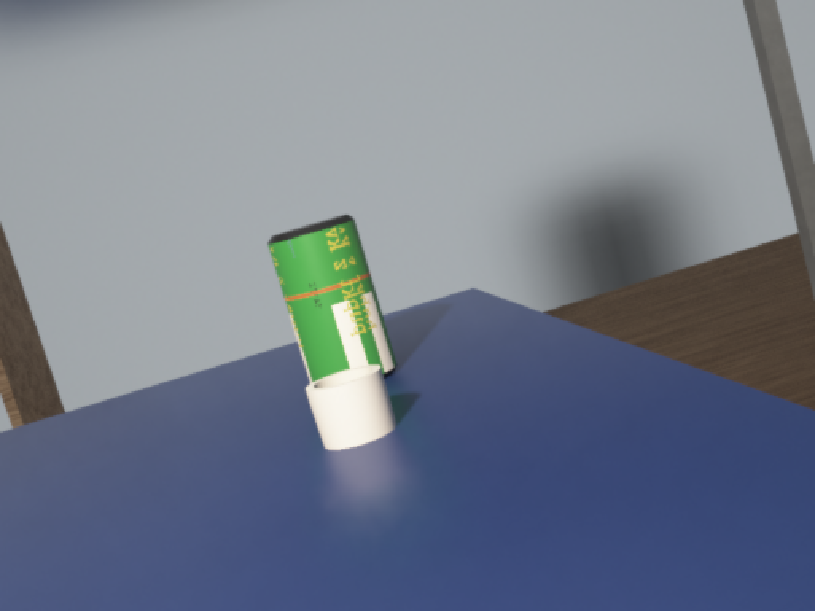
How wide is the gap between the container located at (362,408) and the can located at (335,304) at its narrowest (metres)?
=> approximately 0.114 m
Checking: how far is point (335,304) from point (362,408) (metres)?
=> approximately 0.164 m
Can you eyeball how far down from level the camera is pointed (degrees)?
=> approximately 7°
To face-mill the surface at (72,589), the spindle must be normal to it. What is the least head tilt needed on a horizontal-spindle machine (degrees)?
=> approximately 90°
